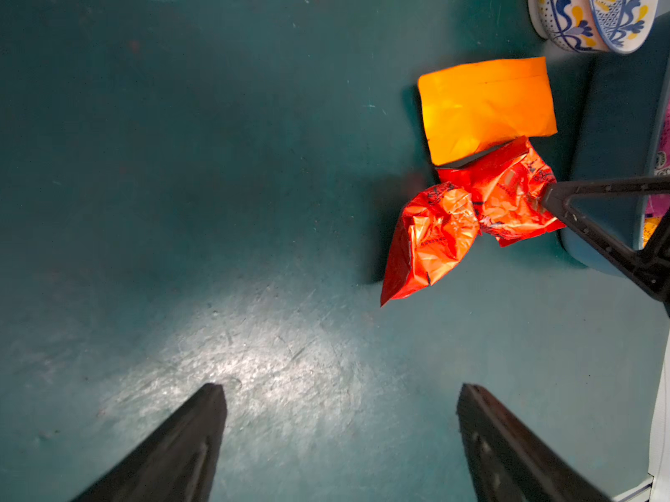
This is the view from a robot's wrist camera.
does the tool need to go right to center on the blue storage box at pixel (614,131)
Yes.

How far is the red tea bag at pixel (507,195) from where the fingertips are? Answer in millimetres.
It measures 158 millimetres.

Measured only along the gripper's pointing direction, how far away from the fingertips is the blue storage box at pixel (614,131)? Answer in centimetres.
Looks like 20.3 centimetres.

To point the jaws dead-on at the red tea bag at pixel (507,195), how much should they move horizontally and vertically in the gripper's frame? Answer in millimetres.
The gripper should go 104 millimetres right and 33 millimetres up.

